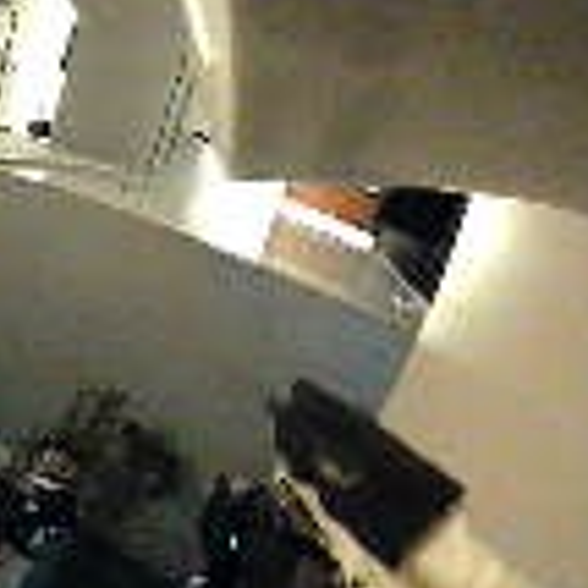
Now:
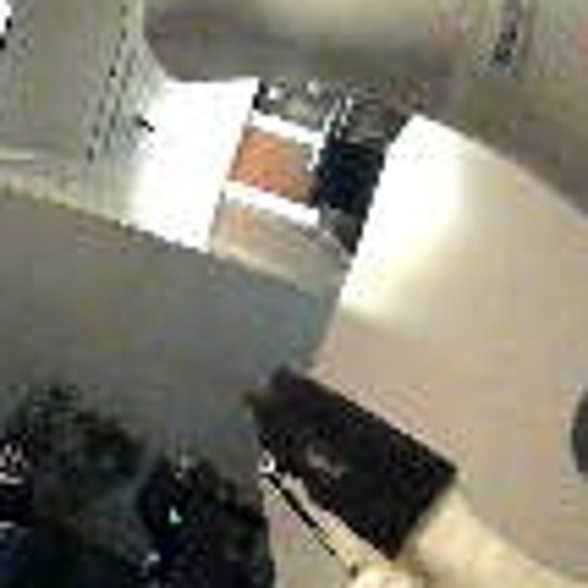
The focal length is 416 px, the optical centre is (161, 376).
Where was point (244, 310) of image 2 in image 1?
[304, 330]
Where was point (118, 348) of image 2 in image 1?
[171, 361]
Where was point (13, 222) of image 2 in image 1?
[73, 227]
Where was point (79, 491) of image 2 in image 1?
[122, 503]
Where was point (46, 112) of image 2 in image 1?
[109, 121]
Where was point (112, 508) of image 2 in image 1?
[155, 523]
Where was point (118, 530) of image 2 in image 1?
[159, 545]
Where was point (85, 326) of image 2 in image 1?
[139, 336]
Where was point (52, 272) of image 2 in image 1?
[110, 279]
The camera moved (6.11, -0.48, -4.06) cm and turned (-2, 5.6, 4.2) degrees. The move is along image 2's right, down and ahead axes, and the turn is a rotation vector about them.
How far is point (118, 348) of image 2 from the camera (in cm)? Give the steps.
Match in image 1: (171, 361)
Lens distortion: small
Without the rotation = (171, 361) rotated by (2, -5.6, -4.2) degrees = (129, 347)
Shift in x = 129 - 118 = 11 px
Pixels from centre = 129 - 161 = -32 px
Depth = (focal length × move right - pixels from centre × move ahead) / shift = (416 × 6.11 - (-32) × (-4.06)) / 11 = (2541.76 - 129.92) / 11 = 2411.84 / 11 = 219.3 cm
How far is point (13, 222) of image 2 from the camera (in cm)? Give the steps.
Match in image 1: (73, 227)
Lens distortion: too large to triangulate
Depth by eye ≈ 208.4 cm
